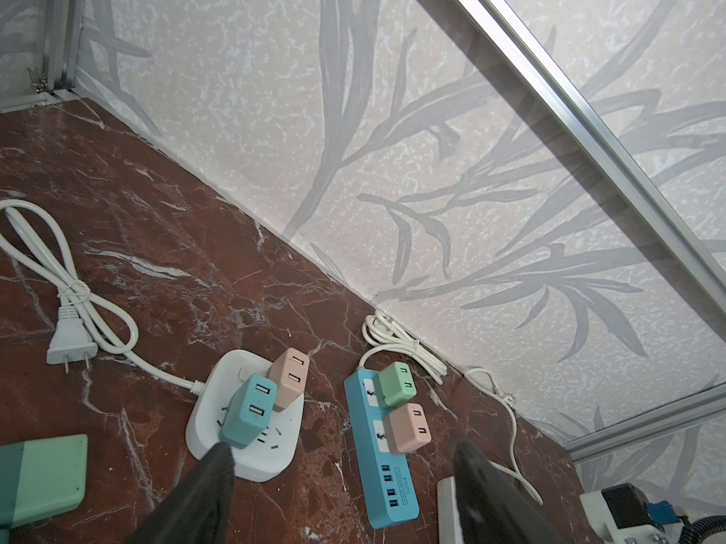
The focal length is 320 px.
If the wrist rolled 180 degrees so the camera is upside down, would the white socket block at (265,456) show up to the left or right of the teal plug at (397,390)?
right
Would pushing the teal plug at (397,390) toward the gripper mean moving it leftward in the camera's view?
yes
